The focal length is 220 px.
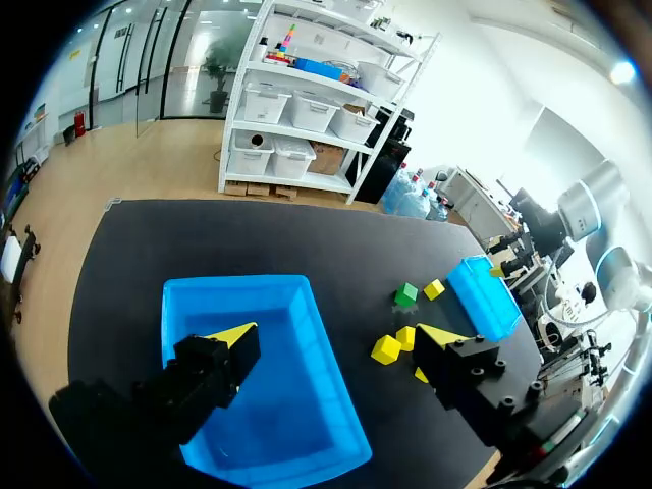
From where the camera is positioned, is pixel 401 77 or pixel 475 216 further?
pixel 475 216

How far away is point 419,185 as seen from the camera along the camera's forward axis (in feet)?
6.037

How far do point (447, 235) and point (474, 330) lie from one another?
364 millimetres

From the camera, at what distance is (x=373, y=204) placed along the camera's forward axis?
2.067m

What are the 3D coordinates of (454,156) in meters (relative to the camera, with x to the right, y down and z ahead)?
(1.701, -1.325, 2.525)

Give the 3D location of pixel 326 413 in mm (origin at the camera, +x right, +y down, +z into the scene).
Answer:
(-11, 196, 202)

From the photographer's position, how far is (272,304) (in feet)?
0.879

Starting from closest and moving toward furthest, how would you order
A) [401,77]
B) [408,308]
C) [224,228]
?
[224,228] → [408,308] → [401,77]

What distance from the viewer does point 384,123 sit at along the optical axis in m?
1.460

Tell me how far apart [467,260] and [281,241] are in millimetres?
437

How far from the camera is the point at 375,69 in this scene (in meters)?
1.061

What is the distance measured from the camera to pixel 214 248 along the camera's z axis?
303mm

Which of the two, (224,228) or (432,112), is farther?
(432,112)

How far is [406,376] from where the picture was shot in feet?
0.928

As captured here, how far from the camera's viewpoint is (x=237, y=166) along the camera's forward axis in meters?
1.303

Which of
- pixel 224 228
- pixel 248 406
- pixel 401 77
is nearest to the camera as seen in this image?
pixel 248 406

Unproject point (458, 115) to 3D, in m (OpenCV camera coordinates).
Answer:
(1.612, -1.748, 2.068)

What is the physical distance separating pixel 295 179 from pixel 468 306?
144.6cm

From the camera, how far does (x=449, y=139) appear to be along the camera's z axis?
91.26 inches

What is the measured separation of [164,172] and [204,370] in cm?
194.7

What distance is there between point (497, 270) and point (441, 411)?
0.908 ft

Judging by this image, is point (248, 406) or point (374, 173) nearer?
point (248, 406)

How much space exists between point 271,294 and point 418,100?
259.2cm
